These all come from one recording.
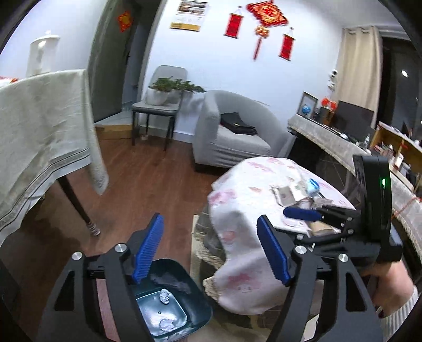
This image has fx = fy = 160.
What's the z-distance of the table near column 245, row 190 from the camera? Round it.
About 1 foot.

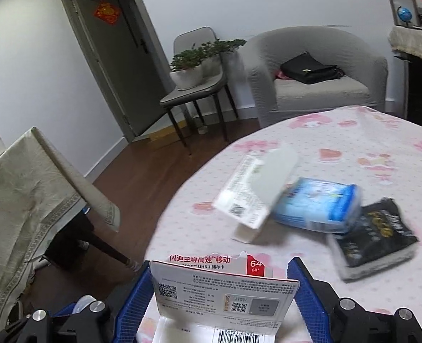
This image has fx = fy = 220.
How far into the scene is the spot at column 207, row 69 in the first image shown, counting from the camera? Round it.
About 5 feet.

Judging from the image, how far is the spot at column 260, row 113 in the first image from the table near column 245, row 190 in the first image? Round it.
About 4 feet.

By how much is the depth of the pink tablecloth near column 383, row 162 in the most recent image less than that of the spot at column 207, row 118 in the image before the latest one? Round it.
3 feet.

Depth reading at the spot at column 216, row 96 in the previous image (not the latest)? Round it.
About 5 feet.

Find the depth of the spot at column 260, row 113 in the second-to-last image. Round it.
About 5 feet.

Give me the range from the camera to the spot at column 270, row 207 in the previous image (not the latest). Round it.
About 1 foot.

